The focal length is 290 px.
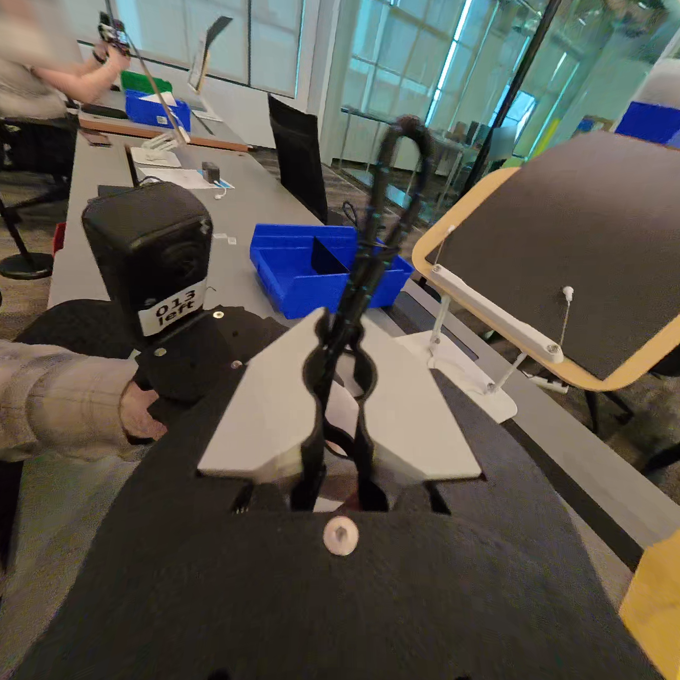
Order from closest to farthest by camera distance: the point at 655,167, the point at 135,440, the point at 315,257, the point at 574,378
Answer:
1. the point at 135,440
2. the point at 574,378
3. the point at 655,167
4. the point at 315,257

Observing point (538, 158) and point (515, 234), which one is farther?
point (538, 158)

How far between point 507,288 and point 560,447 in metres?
0.29

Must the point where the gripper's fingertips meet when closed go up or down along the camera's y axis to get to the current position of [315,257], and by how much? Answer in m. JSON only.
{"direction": "up", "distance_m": 0.185}

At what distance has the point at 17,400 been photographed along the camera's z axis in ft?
0.69

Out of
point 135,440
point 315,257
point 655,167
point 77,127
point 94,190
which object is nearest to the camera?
point 135,440

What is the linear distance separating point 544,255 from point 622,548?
0.40 metres

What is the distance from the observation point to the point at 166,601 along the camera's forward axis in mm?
42

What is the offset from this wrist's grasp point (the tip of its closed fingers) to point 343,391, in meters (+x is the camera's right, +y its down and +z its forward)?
(0.002, 0.045, 0.012)

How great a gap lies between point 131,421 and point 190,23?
5396 mm

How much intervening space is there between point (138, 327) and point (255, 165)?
5.491 ft

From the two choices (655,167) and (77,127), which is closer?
(655,167)

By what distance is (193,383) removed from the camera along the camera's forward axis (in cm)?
15.1

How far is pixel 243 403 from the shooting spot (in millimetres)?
80

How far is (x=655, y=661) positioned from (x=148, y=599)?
0.39 metres

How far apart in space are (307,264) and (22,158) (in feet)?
6.44

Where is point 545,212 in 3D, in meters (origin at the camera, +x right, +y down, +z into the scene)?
(0.308, -0.192, 0.428)

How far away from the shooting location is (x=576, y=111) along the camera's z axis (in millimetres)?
4206

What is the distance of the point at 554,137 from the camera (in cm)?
451.6

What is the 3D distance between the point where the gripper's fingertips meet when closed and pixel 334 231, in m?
0.60

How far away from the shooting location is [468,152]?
3.81 metres

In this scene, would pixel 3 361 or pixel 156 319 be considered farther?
pixel 3 361

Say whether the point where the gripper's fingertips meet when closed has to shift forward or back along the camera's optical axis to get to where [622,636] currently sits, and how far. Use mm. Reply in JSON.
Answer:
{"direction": "back", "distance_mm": 110}

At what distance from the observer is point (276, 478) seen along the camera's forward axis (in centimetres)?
6.6

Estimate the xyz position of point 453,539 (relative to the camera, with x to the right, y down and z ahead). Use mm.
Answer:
(20, 34, 49)

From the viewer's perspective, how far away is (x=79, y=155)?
3.526 ft

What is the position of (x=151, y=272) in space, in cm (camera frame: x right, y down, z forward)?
(-7.8, -2.8, 11.7)
